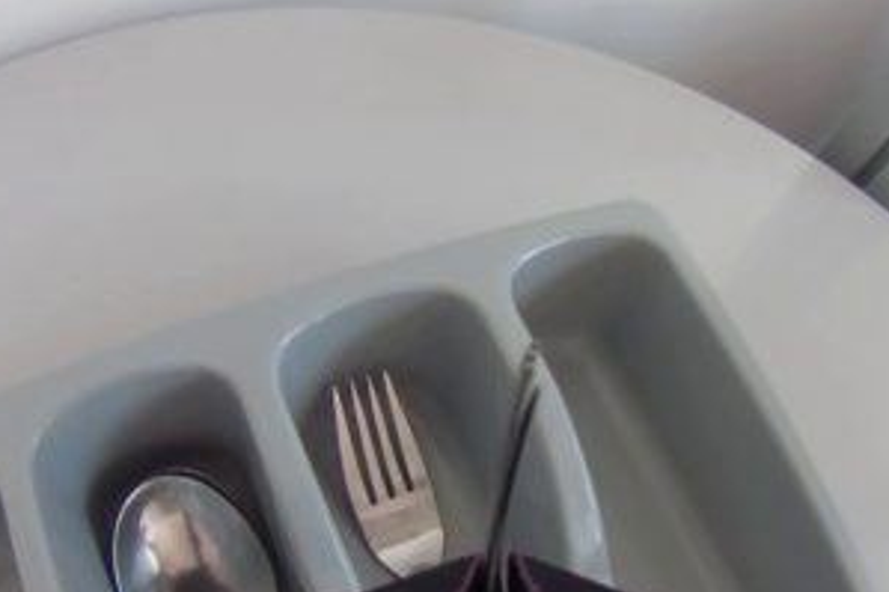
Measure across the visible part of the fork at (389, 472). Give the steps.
True span ≈ 2.3 cm
Edges: (345, 489), (420, 461)
Apparent span = √((420 − 345)² + (489 − 461)²) = 80 px
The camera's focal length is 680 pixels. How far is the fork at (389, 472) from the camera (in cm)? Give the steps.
Distance from the camera = focal length × true span ÷ apparent span = 680 × 2.3 ÷ 80 = 19.5 cm
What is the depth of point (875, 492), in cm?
25.6
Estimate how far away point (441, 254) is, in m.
0.178
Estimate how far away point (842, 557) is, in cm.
17.5
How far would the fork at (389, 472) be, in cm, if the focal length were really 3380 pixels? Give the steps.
Distance from the camera = focal length × true span ÷ apparent span = 3380 × 2.3 ÷ 80 = 97.2 cm
